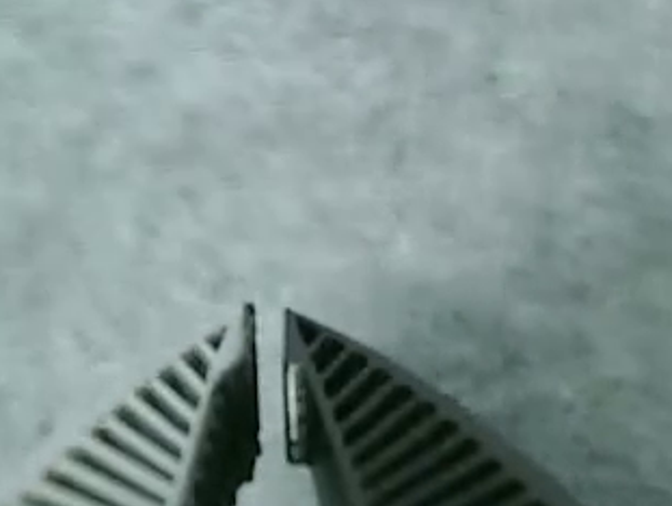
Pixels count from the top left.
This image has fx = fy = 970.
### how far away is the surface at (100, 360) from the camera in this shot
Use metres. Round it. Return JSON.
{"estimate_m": 0.20}

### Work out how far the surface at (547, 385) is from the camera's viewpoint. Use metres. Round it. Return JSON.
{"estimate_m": 0.19}

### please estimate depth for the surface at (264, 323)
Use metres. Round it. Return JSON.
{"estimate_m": 0.20}

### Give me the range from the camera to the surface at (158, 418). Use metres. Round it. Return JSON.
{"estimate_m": 0.10}

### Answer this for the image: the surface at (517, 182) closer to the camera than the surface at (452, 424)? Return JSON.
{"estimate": false}

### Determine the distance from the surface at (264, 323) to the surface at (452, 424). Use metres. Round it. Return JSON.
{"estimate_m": 0.10}

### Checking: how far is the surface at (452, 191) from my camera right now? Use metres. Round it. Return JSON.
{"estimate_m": 0.21}

